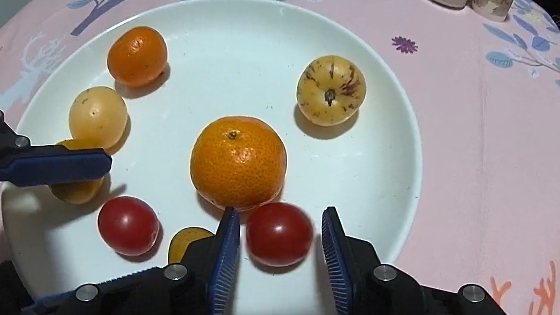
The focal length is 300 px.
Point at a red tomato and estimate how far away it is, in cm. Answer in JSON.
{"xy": [278, 229], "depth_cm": 12.3}
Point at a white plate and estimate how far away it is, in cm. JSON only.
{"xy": [237, 54], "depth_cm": 22.9}
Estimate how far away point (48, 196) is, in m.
0.150
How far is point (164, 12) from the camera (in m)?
0.226
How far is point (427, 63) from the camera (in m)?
0.242
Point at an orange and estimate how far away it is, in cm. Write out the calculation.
Location: (237, 160)
Opposite edges: (190, 163), (286, 163)
Apparent span = 286 - 190 = 96 px
Real span ≈ 4.5 cm
Depth = focal length × real span / apparent span = 300 × 4.5 / 96 = 14.1 cm
